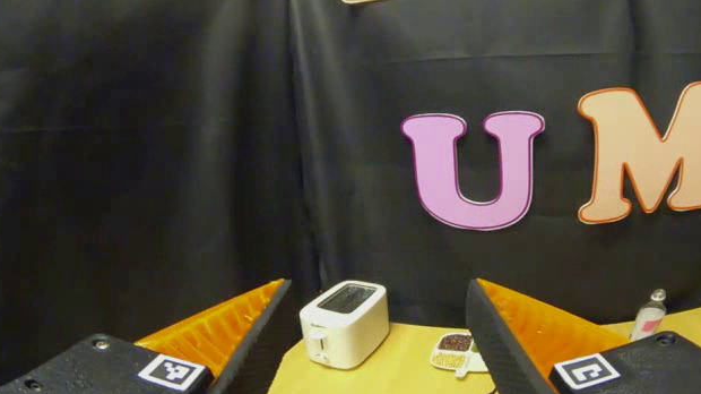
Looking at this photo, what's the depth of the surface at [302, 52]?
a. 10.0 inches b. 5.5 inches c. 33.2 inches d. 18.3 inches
c. 33.2 inches

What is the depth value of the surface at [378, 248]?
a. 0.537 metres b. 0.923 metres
b. 0.923 metres

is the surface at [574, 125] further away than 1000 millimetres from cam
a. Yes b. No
b. No

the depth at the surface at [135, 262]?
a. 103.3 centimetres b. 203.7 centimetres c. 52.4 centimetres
c. 52.4 centimetres

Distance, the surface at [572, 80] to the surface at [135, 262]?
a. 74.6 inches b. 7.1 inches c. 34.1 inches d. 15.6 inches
c. 34.1 inches

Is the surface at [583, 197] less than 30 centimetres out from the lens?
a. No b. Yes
a. No

